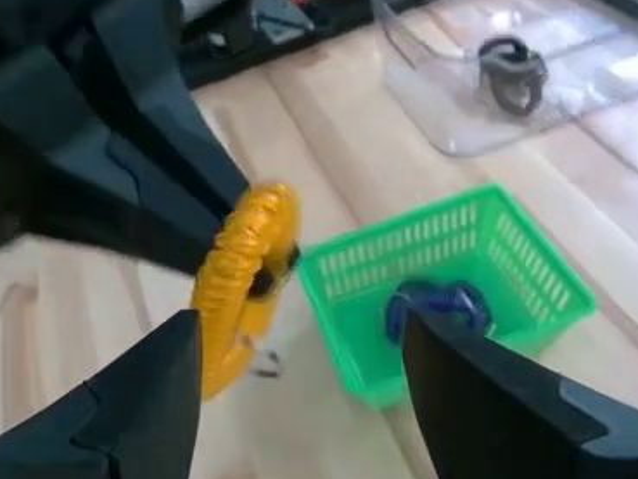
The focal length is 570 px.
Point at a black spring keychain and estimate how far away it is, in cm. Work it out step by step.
Pixel: (514, 66)
Opposite edges: (489, 88), (541, 57)
Span in pixels = sqrt((541 - 489)**2 + (88 - 57)**2) = 61 px
Actual span ~ 4.4 cm
Distance = focal length * actual span / span in pixels = 570 * 4.4 / 61 = 41.1 cm
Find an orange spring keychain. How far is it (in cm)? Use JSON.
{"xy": [256, 237], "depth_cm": 12.3}
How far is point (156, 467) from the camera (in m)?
0.07
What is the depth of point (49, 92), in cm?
12.5
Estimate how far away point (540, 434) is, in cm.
6.5
